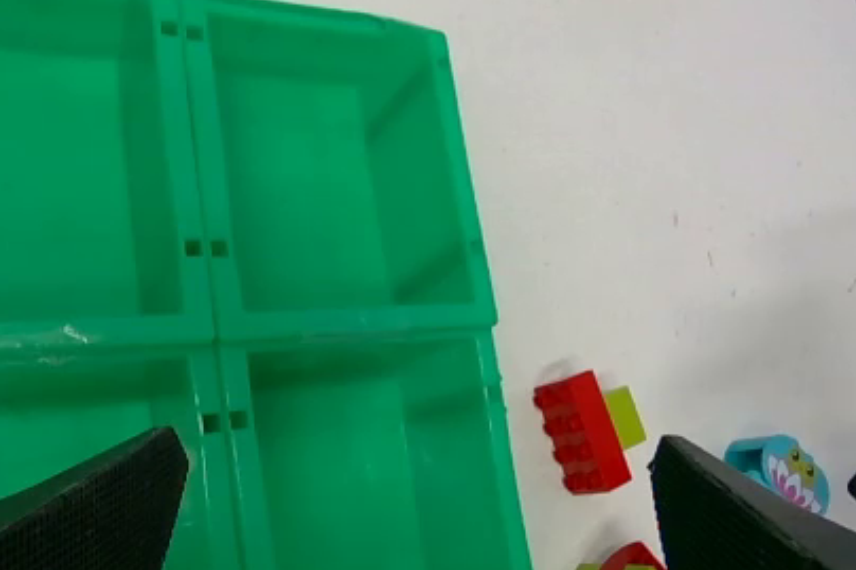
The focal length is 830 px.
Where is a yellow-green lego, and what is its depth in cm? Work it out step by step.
Position in the image: (621, 405)
Edge pixels: (615, 391), (634, 443)
Size in the image = √((634 − 615)² + (443 − 391)²) = 55 px
Physical size ≈ 3.0 cm
Distance = focal length × physical size ÷ size in the image = 830 × 3.0 ÷ 55 = 45.3 cm
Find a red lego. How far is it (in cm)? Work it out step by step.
Position in the image: (579, 426)
Edge pixels: (562, 381), (602, 490)
Size in the image = √((602 − 562)² + (490 − 381)²) = 116 px
Physical size ≈ 6.1 cm
Distance = focal length × physical size ÷ size in the image = 830 × 6.1 ÷ 116 = 43.6 cm
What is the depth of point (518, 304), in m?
0.469
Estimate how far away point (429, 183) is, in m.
0.384
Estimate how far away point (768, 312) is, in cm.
57.0
